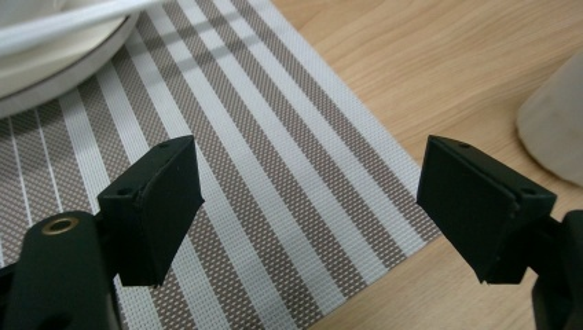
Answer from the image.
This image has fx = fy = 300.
Check whether the distance from the camera to the surface at <68, 198> exceeds 30 centimetres. (yes/no)
no
From the camera, how far is the surface at <15, 256>? Round it. Tell me briefly.
13 centimetres from the camera.
Quick one: depth of the surface at <327, 39>? Round it. Tell me briefly.
Somewhere near 20 centimetres.
